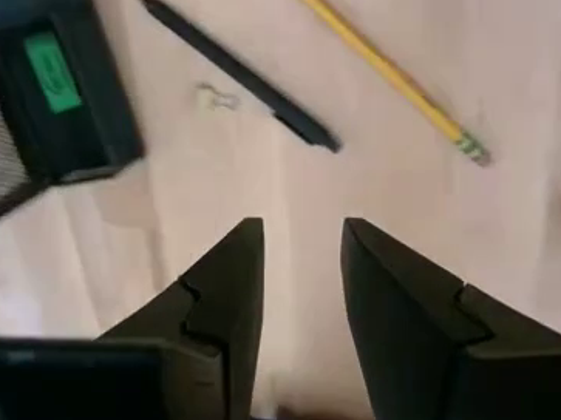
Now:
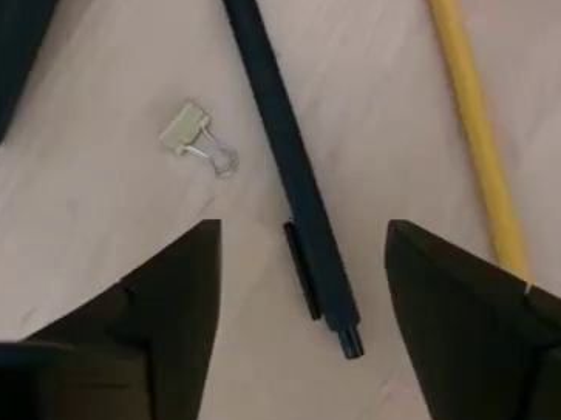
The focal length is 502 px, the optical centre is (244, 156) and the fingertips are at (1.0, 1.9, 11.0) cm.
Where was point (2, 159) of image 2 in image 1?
[152, 158]
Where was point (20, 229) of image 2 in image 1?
[180, 182]
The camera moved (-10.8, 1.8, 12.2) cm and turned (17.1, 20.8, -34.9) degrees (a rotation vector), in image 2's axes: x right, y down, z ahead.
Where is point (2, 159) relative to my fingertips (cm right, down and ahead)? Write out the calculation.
Same point in image 1: (152, 158)
Lens distortion: small
Corrected for the turn = (152, 158) rotated by (-17.1, -20.8, 34.9) degrees = (-85, 190)
Parallax in x = -85 - 2 = -87 px
Pixels from centre = -85 - 244 = -329 px
Depth = (focal length · move right - pixels from centre · move ahead) / parallax = (502 · (-10.8) - (-329) · 12.2) / (-87) = (-5421.6 - (-4013.8)) / (-87) = -1407.8 / (-87) = 16.2 cm
Right of the camera = (x - centre x) · depth / focal length = (2 - 244) · 16.2 / 502 = -7.8 cm
Down from the camera = (y - centre y) · depth / focal length = (159 - 156) · 16.2 / 502 = 0.1 cm
Offset = (right, down, depth) - fingertips = (-7.8, 0.1, 16.2) - (1.0, 1.9, 11.0) = (-8.8, -1.8, 5.2) cm
Between the fingers? no
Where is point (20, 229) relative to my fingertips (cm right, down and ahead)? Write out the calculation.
Same point in image 1: (180, 182)
Lens distortion: small
Corrected for the turn = (180, 182) rotated by (-17.1, -20.8, 34.9) degrees = (-76, 232)
Parallax in x = -76 - 20 = -96 px
Pixels from centre = -76 - 244 = -320 px
Depth = (focal length · move right - pixels from centre · move ahead) / parallax = (502 · (-10.8) - (-320) · 12.2) / (-96) = (-5421.6 - (-3904)) / (-96) = -1517.6 / (-96) = 15.8 cm
Right of the camera = (x - centre x) · depth / focal length = (20 - 244) · 15.8 / 502 = -7.1 cm
Down from the camera = (y - centre y) · depth / focal length = (229 - 156) · 15.8 / 502 = 2.3 cm
Offset = (right, down, depth) - fingertips = (-7.1, 2.3, 15.8) - (1.0, 1.9, 11.0) = (-8.1, 0.4, 4.8) cm
Between the fingers? no
